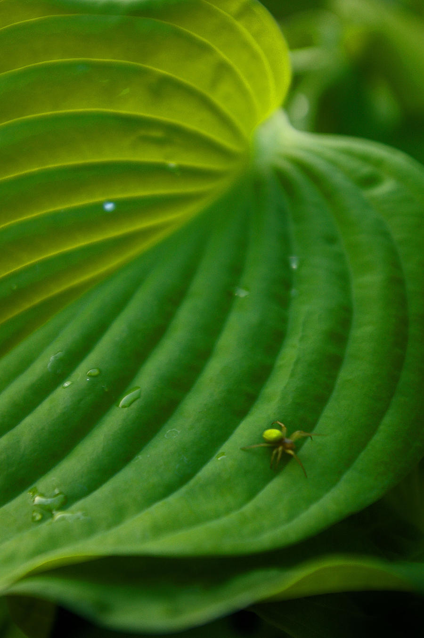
**what is distance of the dew drop on leaf at pixel x=48, y=500 to the camera
A rough figure will do.**
I'd say 0.17 m.

**distance from camera to the green spider? A rough figure will do.**
Its depth is about 0.17 m.

**Checking: how far is the spot at pixel x=152, y=167 from my camera right now? A rough figure will do.**
Around 0.21 m.

